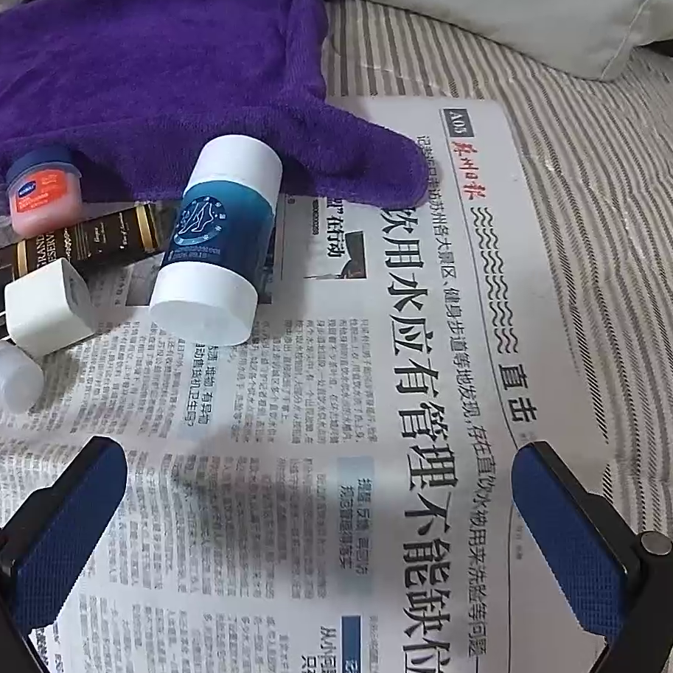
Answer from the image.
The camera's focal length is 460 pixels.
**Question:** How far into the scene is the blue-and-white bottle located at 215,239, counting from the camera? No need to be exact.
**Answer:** Around 14 cm

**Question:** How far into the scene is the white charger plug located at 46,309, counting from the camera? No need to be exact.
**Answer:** Around 14 cm

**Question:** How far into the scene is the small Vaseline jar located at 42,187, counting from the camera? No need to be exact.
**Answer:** Around 16 cm

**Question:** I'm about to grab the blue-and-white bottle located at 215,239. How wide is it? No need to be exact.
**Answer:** Around 3 cm

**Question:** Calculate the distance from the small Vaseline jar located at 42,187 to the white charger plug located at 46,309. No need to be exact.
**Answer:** Around 6 cm

